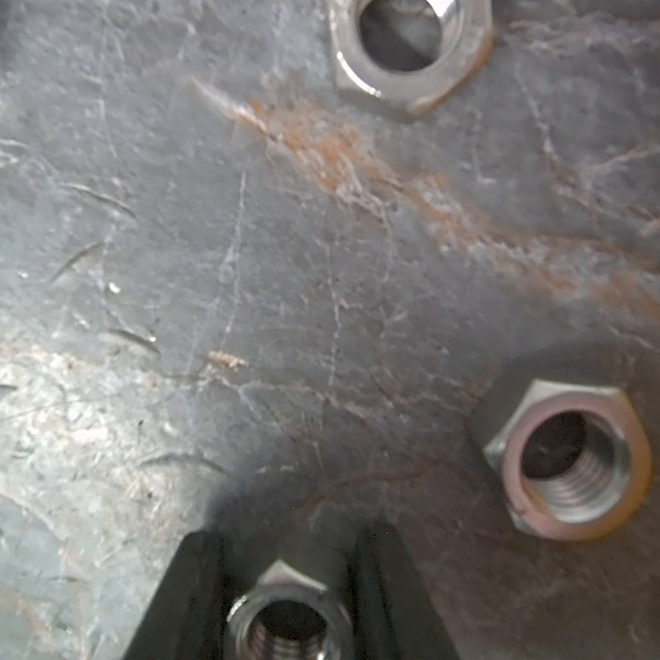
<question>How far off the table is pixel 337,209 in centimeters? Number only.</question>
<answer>0.0</answer>
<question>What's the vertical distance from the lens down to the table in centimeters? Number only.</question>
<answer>9.4</answer>
